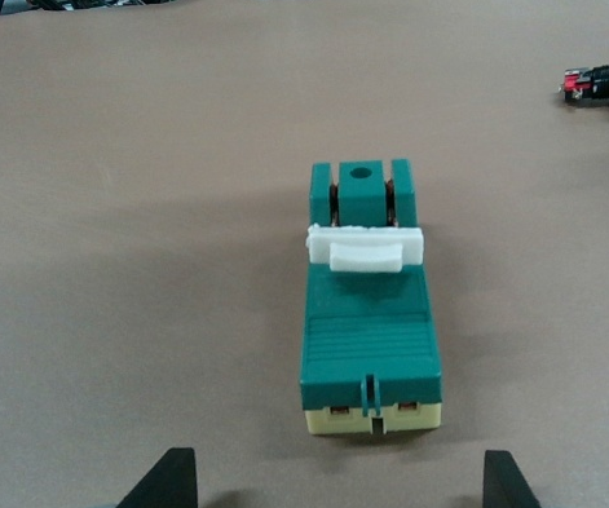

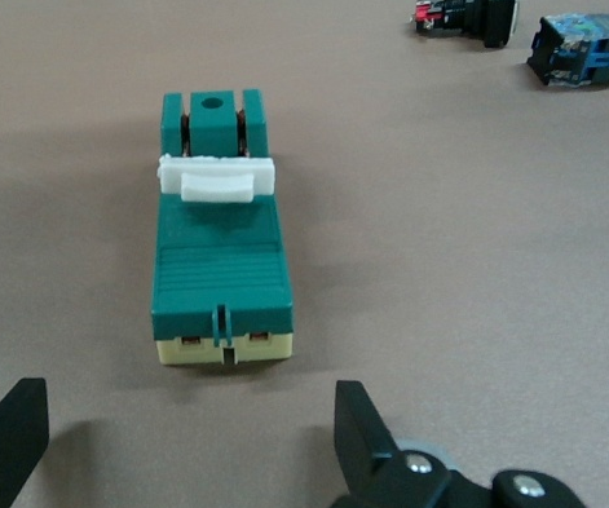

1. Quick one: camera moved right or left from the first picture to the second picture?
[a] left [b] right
b
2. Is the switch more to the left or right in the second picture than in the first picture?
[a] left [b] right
a
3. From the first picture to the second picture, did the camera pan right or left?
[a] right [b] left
a
